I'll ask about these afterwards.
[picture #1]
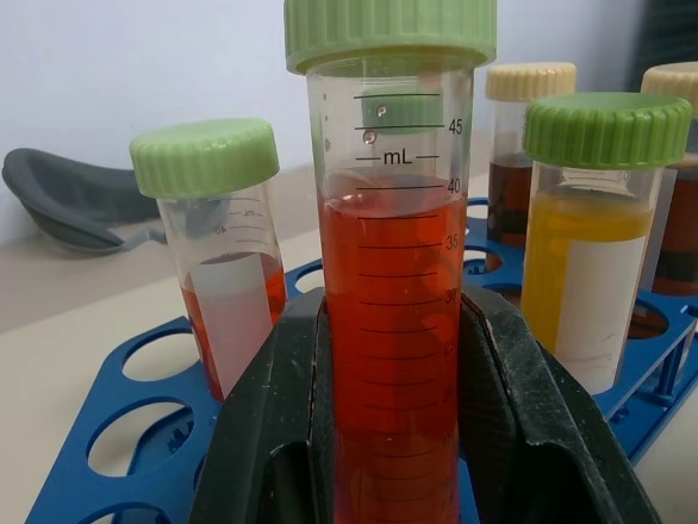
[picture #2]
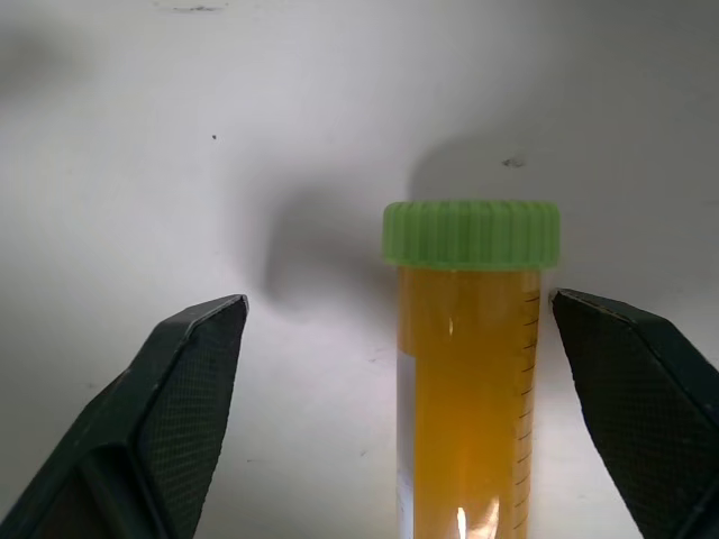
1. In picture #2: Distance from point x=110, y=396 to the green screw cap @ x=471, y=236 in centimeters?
6.3 cm
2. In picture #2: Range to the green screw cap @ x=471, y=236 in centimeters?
8.0 cm
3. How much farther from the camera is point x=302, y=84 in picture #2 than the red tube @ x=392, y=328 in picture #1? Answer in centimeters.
3.4 cm
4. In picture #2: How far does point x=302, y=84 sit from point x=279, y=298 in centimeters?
5.6 cm
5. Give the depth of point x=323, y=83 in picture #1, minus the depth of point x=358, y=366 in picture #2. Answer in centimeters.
-4.4 cm
